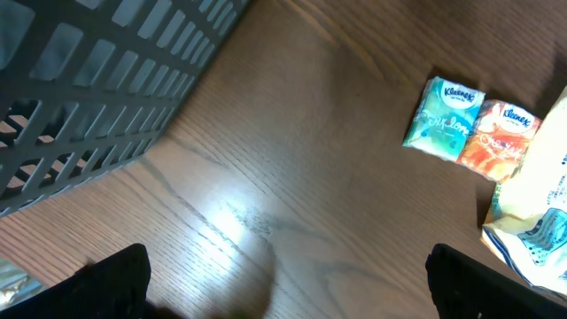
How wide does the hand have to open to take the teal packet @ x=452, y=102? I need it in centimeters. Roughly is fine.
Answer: Something like 5 cm.
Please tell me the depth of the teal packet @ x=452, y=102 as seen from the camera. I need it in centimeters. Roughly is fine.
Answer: That's 28 cm.
